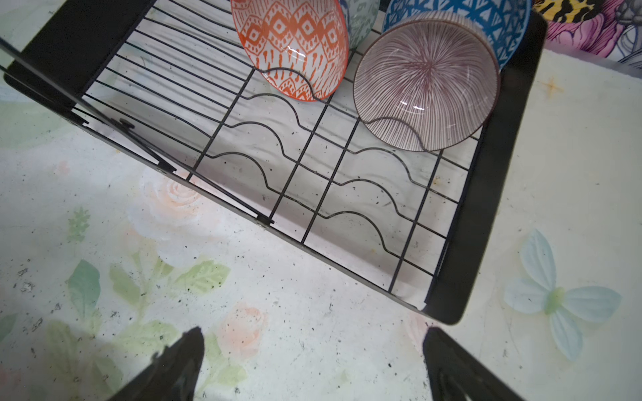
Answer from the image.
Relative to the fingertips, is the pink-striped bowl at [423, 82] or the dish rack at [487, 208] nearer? dish rack
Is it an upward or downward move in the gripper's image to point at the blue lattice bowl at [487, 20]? up
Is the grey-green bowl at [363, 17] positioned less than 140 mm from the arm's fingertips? No.
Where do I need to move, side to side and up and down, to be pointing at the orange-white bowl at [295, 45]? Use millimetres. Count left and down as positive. 18, -130
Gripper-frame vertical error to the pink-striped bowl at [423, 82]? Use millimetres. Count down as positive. -95
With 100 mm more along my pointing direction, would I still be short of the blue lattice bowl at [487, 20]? Yes.
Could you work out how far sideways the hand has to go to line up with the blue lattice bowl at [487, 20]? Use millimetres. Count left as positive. -172
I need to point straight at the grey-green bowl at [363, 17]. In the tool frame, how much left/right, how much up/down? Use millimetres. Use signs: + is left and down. -51, -148
